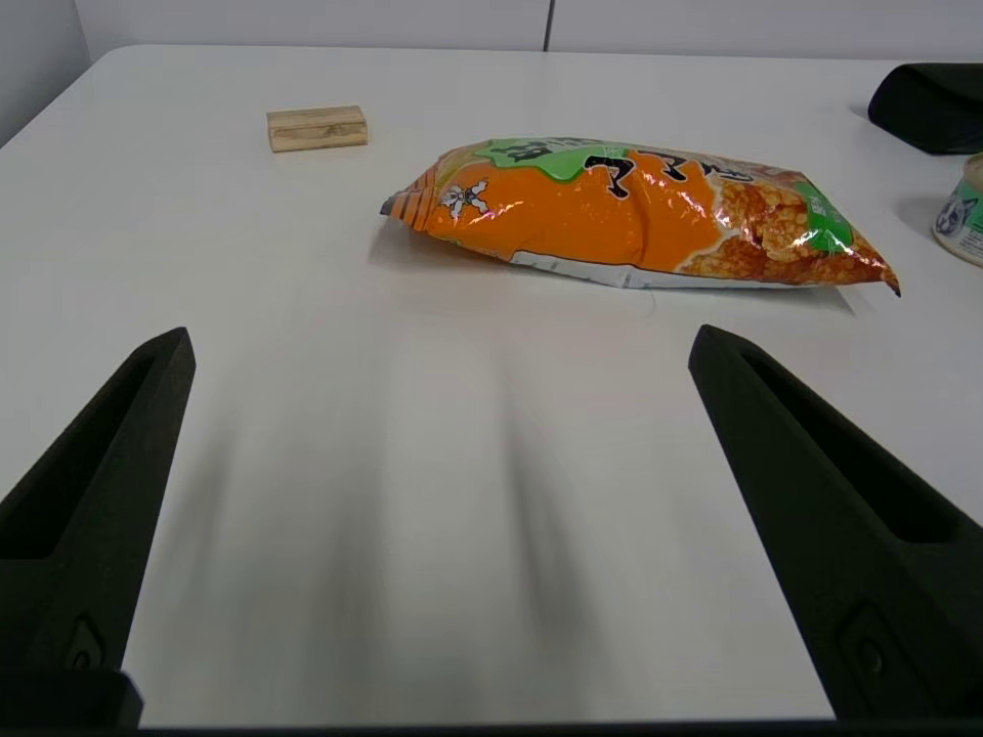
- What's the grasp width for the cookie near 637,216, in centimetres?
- 6.3 centimetres
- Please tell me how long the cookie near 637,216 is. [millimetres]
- 203 millimetres
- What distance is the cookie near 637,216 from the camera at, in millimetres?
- 285 millimetres
